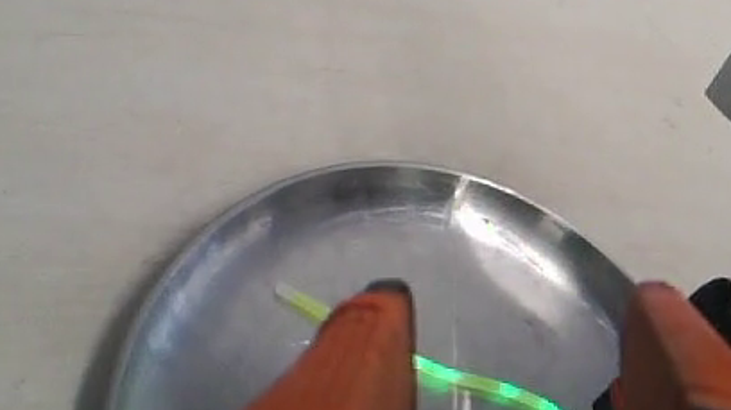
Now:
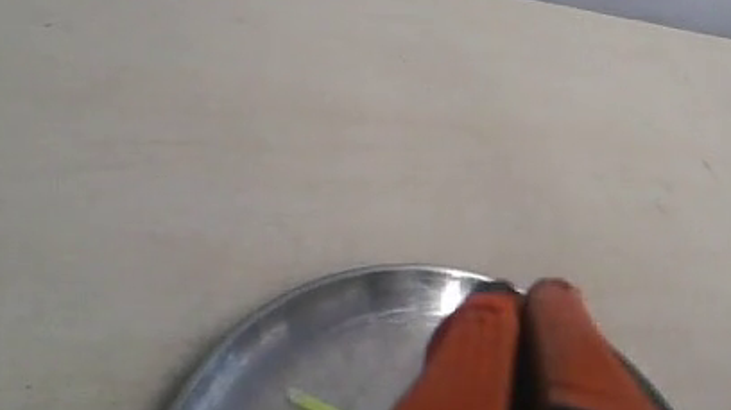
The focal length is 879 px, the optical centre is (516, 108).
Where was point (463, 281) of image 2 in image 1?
[463, 184]
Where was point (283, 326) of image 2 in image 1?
[271, 218]
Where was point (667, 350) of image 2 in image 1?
[669, 268]
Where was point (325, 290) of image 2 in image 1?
[318, 184]
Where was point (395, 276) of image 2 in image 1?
[393, 174]
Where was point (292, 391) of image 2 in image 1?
[280, 285]
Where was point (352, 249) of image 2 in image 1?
[347, 143]
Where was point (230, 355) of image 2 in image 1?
[213, 244]
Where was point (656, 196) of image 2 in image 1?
[667, 109]
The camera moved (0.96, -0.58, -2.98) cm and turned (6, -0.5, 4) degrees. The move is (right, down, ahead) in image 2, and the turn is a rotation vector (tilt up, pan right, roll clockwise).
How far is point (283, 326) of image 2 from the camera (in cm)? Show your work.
In image 1: (271, 218)
Lens distortion: small
With the camera's turn undone = (271, 218) rotated by (-6, 0.5, -4) degrees = (286, 330)
Disparity in y = 330 - 326 = 4 px, too small to triangulate
Depth ≈ 37.8 cm
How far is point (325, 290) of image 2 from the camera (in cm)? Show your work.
In image 1: (318, 184)
Lens distortion: small
With the camera's turn undone = (318, 184) rotated by (-6, 0.5, -4) degrees = (332, 291)
Disparity in x = 332 - 325 = 7 px, too small to triangulate
Depth ≈ 39.5 cm
